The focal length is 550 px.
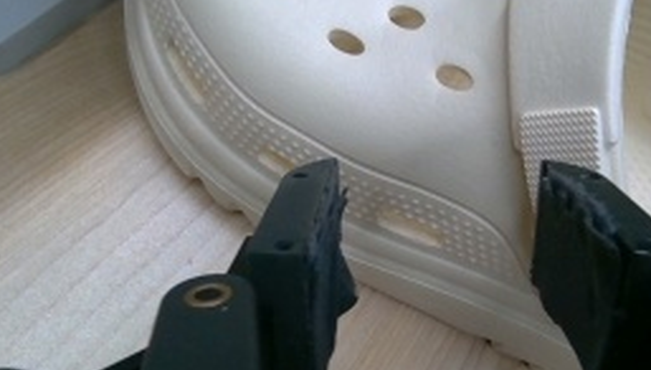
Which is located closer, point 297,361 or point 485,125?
point 297,361

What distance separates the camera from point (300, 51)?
0.459 ft

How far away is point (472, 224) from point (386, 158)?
0.088ft

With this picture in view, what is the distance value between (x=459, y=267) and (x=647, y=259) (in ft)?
0.252

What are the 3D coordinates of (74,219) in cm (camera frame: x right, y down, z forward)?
(-7.2, 1.0, 16.8)

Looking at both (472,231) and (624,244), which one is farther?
(472,231)

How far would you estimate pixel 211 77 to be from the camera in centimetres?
15.0

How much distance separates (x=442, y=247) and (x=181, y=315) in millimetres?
87

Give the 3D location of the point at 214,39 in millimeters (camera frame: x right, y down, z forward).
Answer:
(-28, -38, 146)

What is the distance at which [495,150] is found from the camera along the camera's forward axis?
12.6 cm

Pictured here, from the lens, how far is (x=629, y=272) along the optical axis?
69 mm

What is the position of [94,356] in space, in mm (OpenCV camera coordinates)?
(-62, 47, 155)

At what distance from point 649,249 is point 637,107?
0.127 metres

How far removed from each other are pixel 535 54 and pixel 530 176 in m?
0.029

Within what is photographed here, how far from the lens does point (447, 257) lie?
143 mm

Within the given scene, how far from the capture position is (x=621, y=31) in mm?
111

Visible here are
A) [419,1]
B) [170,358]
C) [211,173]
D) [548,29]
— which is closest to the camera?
[170,358]

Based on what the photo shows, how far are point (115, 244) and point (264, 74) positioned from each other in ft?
0.227

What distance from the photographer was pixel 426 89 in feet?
0.438

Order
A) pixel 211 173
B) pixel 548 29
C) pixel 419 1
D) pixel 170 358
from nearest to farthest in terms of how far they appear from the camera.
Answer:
pixel 170 358
pixel 548 29
pixel 419 1
pixel 211 173

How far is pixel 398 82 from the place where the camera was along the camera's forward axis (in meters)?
0.136

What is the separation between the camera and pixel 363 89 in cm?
13.7

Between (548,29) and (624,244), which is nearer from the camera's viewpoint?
(624,244)
